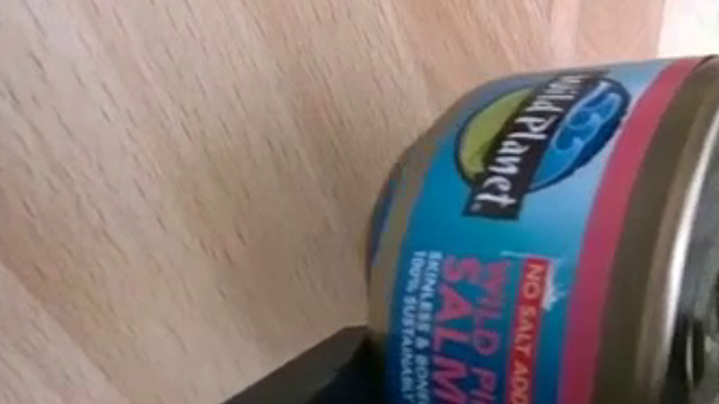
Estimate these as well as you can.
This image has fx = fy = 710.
**How far are point (207, 163) and the blue salmon tin at (565, 285) from each other? Give it in inches. Leave out the unit.**
3.7

**What is the distance between the camera and point (20, 235)? Give it in inches. Leave out the unit.**
5.7

**Point (33, 44) and the blue salmon tin at (565, 285): which one is nearer to the camera?**
blue salmon tin at (565, 285)

**How far is point (472, 38) from me, looking through this camera? Give it in inches. Leave out the unit.**
7.3

